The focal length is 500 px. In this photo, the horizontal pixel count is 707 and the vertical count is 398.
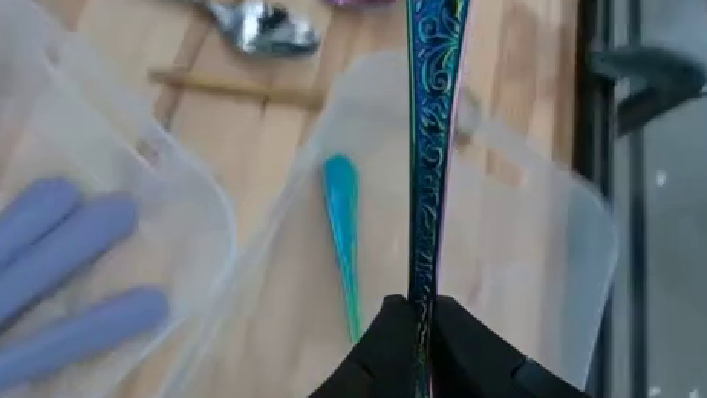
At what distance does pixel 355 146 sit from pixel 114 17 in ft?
0.44

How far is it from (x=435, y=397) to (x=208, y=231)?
16.7 centimetres

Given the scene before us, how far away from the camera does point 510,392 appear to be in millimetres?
63

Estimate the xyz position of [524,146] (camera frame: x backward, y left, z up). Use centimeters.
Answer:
(-32.3, -11.2, 3.5)

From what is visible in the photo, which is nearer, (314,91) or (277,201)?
(277,201)

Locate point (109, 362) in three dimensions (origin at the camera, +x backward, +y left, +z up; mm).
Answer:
(-206, 100, -67)

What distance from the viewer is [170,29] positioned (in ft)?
0.86

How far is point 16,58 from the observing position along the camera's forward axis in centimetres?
23.0

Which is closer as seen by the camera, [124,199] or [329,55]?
[124,199]

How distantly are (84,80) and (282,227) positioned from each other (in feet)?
0.37

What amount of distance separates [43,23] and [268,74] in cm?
10.3

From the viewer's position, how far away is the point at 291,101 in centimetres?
27.3

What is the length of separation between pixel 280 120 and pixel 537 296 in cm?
18.0

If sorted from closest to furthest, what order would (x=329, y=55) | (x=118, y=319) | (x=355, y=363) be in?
1. (x=355, y=363)
2. (x=118, y=319)
3. (x=329, y=55)

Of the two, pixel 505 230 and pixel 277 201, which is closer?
pixel 277 201

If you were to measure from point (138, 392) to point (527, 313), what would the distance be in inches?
8.17

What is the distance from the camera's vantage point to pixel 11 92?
22.5cm

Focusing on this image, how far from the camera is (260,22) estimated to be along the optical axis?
27.3 centimetres

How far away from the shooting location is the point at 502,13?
1.161 ft

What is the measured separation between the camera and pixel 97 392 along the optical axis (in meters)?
0.20

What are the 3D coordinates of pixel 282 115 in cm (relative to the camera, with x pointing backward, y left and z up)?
(-26.9, 3.7, 4.4)

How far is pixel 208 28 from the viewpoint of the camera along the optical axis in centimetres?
26.9

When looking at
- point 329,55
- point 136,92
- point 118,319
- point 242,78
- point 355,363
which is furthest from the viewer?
point 329,55
